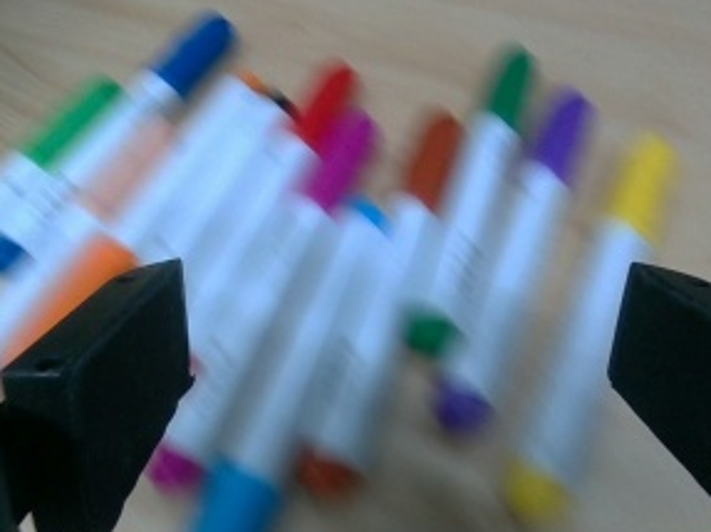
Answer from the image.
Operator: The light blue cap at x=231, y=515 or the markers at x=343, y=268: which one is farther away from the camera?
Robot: the markers
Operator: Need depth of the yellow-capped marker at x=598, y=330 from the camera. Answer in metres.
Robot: 0.152 m
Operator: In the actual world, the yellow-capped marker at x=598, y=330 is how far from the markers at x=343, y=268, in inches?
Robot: 2.9 in
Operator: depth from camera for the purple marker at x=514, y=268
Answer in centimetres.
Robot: 16.2 cm
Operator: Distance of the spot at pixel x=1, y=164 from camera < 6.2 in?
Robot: no
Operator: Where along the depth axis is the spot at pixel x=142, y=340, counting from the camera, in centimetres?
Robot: 7.4 cm
